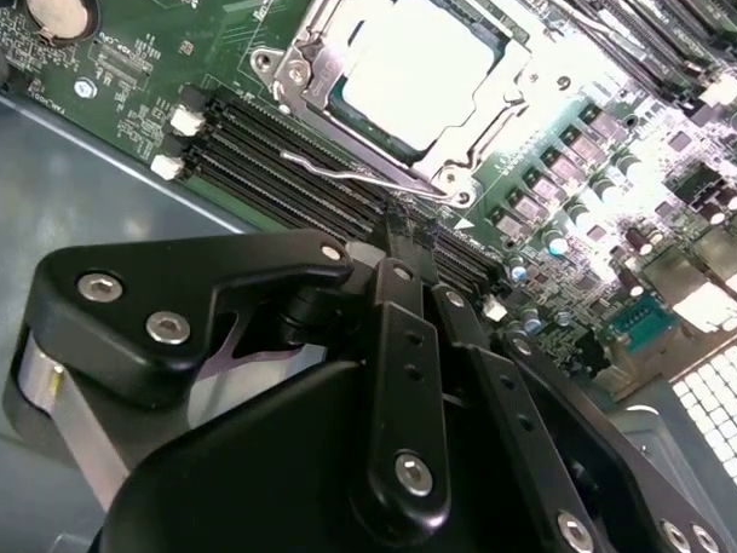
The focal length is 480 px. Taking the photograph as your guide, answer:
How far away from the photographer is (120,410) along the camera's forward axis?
0.068m

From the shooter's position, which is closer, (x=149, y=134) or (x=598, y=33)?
(x=598, y=33)

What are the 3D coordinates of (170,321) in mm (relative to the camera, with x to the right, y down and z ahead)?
(-30, 7, 73)

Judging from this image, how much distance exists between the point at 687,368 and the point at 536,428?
0.530 ft

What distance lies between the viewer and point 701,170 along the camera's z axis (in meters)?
0.190

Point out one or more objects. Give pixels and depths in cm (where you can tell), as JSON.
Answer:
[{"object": "cpu cover", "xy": [294, 76], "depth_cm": 17.0}, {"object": "wire locking lever", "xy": [356, 177]}]

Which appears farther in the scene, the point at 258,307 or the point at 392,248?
the point at 392,248

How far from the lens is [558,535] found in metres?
0.063

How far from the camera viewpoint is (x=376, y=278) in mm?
113

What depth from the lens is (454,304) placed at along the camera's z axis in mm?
122

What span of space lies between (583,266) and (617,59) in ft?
0.289

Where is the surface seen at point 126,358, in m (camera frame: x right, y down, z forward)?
(-0.033, 0.011, 0.066)

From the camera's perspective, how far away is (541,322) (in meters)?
0.237

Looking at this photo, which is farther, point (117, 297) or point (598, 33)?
point (598, 33)

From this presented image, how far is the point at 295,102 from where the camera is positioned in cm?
17.6

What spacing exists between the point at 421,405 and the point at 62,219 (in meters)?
0.191

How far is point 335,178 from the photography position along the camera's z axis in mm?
194

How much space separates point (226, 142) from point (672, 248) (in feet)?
0.637
